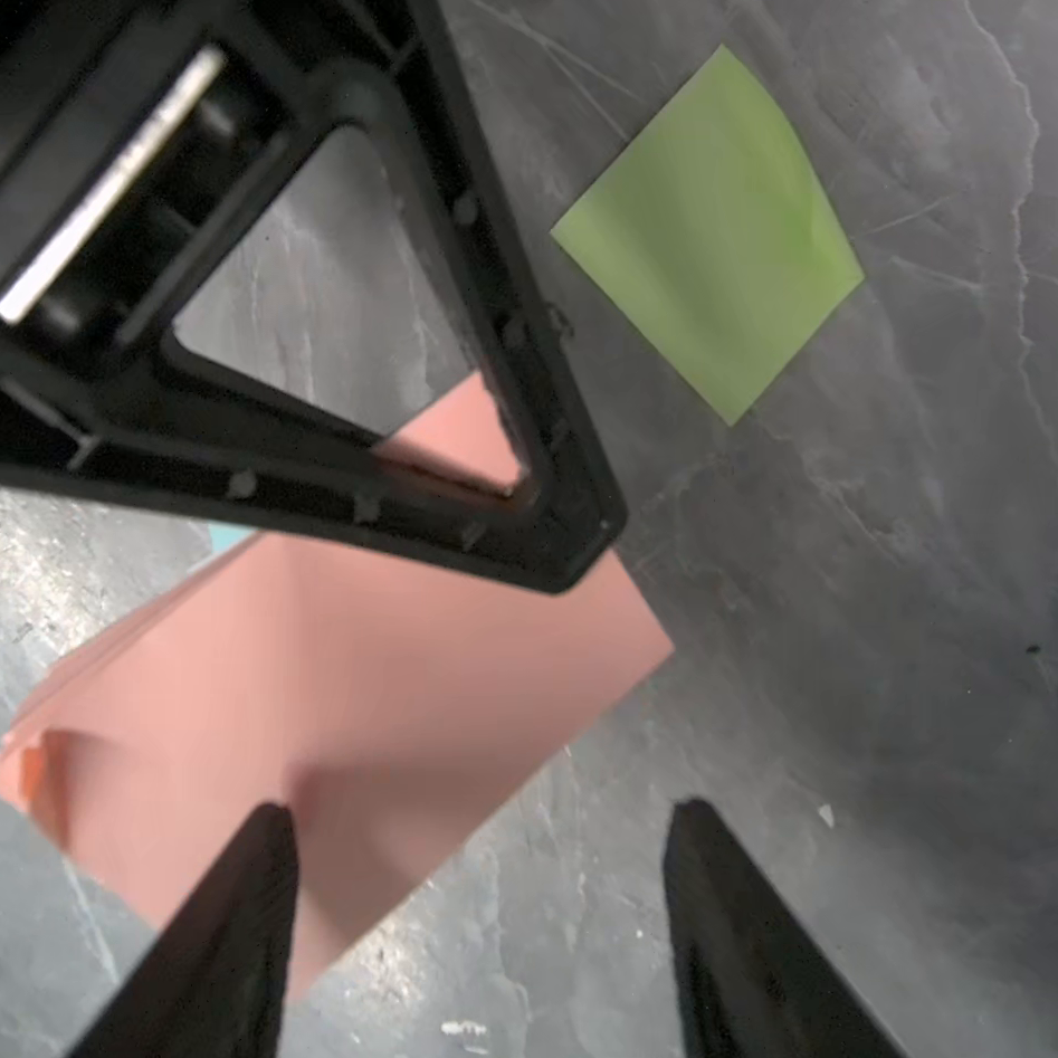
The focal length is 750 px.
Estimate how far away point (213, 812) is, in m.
0.10
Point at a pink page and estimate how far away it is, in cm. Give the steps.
Pixel: (362, 688)
Endpoints: (208, 568), (462, 843)
Size in the image = √((462 - 208)² + (843 - 568)²) = 374 px
Real size ≈ 5.1 cm
Depth = focal length × real size / size in the image = 750 × 5.1 / 374 = 10.2 cm
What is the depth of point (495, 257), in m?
0.08
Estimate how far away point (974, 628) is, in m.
0.22
